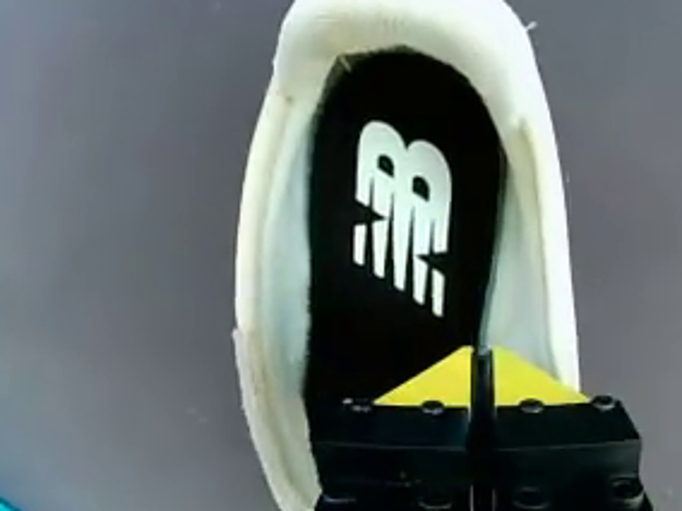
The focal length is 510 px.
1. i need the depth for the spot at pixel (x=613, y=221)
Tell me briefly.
The camera is 183 millimeters from the spot at pixel (x=613, y=221).
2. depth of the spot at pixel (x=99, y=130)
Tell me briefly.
I'd estimate 210 millimeters.
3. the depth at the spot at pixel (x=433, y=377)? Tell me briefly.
I'd say 97 millimeters.
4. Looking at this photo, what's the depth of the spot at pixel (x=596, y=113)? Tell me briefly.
Depth: 176 millimeters.
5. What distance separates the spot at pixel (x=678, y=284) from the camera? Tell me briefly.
It's 183 millimeters away.
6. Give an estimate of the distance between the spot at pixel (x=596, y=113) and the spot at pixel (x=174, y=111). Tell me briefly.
roughly 175 millimeters
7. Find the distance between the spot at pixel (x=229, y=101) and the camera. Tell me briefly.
198 millimeters.
